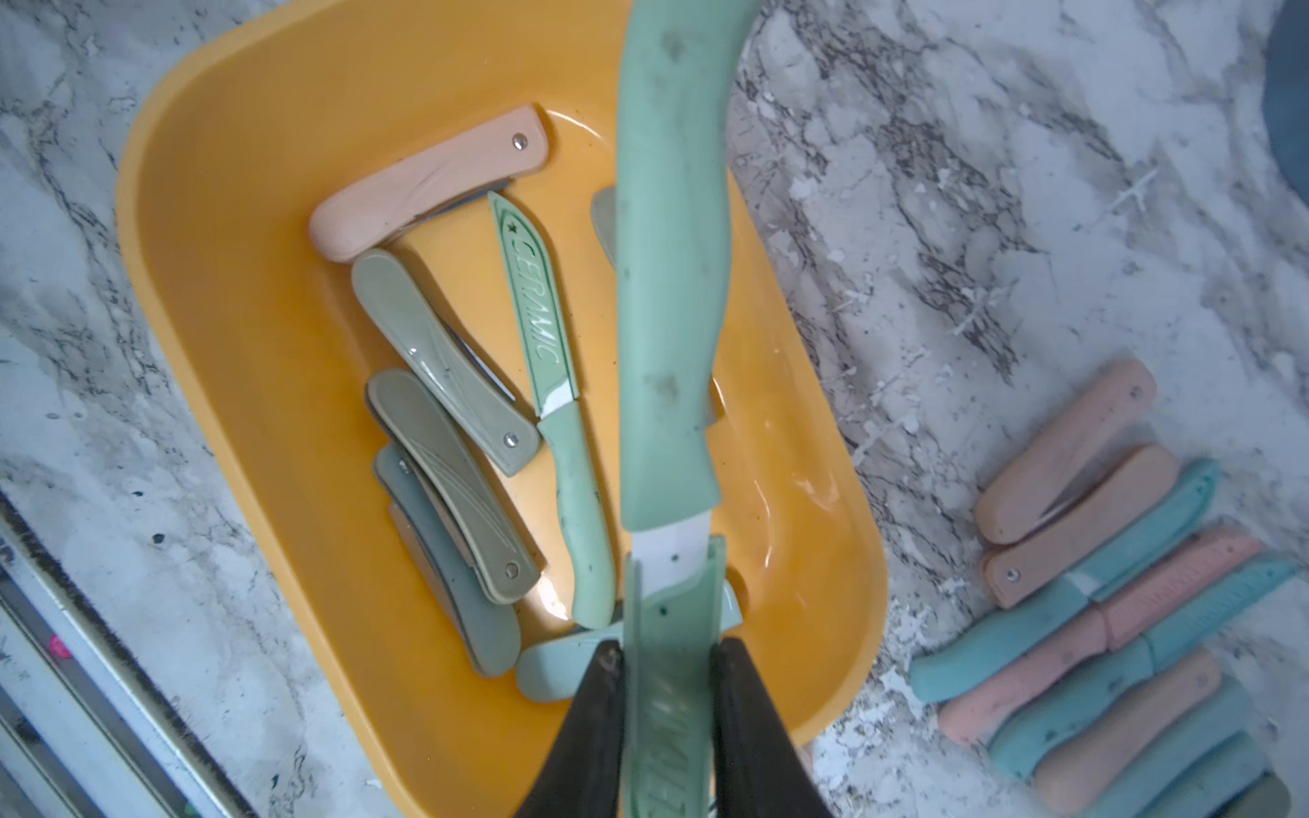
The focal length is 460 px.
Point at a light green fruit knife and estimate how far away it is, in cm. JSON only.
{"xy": [411, 416], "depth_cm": 17.6}
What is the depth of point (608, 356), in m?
0.20
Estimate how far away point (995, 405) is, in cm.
21.0
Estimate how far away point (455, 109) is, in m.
0.17
